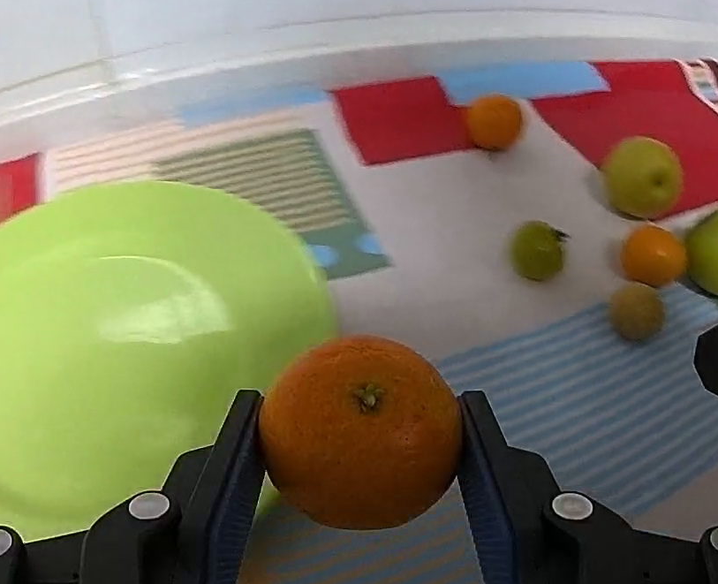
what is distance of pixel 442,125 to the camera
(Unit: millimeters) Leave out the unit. 363
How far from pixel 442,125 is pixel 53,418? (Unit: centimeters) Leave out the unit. 30.1
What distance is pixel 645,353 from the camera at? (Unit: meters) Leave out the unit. 0.235
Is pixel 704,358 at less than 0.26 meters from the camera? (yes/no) Yes
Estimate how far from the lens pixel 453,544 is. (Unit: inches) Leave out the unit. 6.9
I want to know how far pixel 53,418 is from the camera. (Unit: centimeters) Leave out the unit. 19.9
